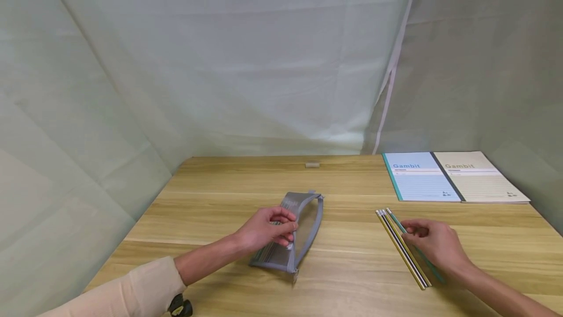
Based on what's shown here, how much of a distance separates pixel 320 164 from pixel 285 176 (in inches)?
4.94

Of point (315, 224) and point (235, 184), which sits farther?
point (235, 184)

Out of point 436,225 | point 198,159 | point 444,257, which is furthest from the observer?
point 198,159

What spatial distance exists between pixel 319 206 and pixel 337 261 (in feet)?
0.457

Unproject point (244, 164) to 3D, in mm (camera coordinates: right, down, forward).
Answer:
(-159, 21, 725)

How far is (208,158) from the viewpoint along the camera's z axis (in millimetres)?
760

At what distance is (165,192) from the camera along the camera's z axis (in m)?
0.648

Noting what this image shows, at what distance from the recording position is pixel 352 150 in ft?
2.282

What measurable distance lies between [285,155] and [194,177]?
0.317m

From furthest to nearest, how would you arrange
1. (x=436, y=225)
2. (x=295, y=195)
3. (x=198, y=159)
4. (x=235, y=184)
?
(x=198, y=159) > (x=235, y=184) > (x=295, y=195) > (x=436, y=225)

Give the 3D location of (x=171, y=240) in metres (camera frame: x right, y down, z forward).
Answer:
(-0.292, 0.222, 0.510)

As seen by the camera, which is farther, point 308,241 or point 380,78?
point 380,78

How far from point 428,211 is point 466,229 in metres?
0.079

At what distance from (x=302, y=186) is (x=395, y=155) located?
33.0 centimetres

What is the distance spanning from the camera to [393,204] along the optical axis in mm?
538

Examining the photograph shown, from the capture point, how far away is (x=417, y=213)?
507 millimetres

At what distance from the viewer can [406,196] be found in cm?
54.6

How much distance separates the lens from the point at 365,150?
69.3cm

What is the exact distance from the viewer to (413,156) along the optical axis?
2.188 ft

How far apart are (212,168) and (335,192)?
0.425m

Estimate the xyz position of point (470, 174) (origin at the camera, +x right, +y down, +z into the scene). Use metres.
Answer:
(0.513, 0.048, 0.589)

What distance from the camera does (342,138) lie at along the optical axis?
0.659 metres

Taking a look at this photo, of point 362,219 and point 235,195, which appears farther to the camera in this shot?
point 235,195
